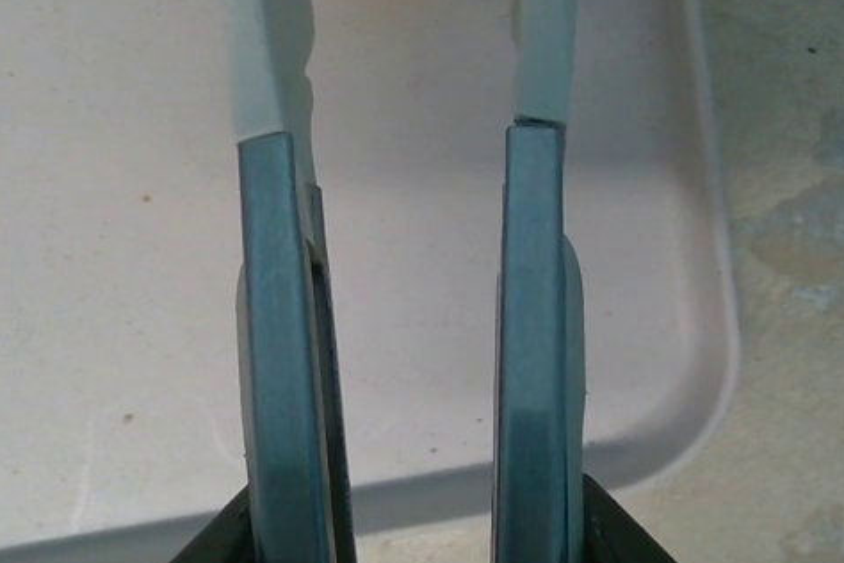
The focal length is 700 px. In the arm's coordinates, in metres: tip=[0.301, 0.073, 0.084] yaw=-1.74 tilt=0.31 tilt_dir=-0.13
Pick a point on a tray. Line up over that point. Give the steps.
Tray: pixel (16, 205)
Where the gripper would land: (425, 349)
Gap right in the image ≈ -0.097 m
Gap up in the image ≈ 0.036 m
Image right, in the arm's axes = (cos(yaw), sin(yaw)) = (cos(-1.74), sin(-1.74)) = (-0.168, -0.986)
Image up, in the arm's axes = (-sin(yaw), cos(yaw)) = (0.986, -0.168)
Move = gap right × image right + gap up × image up = -0.097 × (-0.168, -0.986) + 0.036 × (0.986, -0.168) = (0.052, 0.090) m
Goal = tip + move = (0.301, 0.073) + (0.052, 0.090) = (0.353, 0.163) m
Distance to move = √(0.052² + 0.090²) = 0.104 m
Lined up before the move (within 0.02 m)? 0.104 ≥ 0.02, so no
